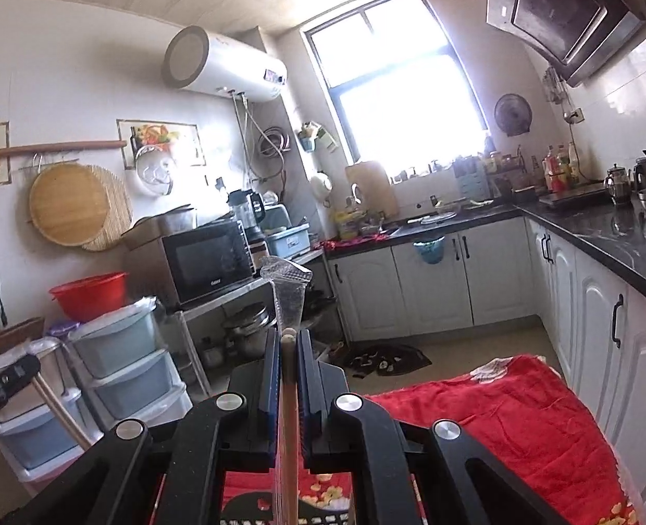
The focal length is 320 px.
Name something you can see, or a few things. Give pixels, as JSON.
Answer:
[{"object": "dark counter", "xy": [644, 251]}]

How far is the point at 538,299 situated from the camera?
1510mm

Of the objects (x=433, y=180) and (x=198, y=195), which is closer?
(x=198, y=195)

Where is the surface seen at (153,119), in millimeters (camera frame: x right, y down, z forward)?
(-913, -798, 1459)

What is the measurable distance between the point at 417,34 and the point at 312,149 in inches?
52.27

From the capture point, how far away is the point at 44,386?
0.161 meters

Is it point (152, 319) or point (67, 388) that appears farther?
point (152, 319)

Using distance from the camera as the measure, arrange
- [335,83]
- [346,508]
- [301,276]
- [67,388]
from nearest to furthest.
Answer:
[301,276], [346,508], [67,388], [335,83]

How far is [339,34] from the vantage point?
226.5 centimetres

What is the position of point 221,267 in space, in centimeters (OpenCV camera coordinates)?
(-40.3, 2.2, 123.2)

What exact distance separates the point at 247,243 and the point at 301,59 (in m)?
1.929

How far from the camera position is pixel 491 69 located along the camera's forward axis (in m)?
1.761

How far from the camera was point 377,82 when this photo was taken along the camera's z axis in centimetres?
224.1

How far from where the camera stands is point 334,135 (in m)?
2.395

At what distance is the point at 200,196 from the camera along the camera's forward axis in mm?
1682

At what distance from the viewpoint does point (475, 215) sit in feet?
5.534

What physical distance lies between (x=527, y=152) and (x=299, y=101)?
5.979 ft

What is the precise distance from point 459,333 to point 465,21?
2.253 meters
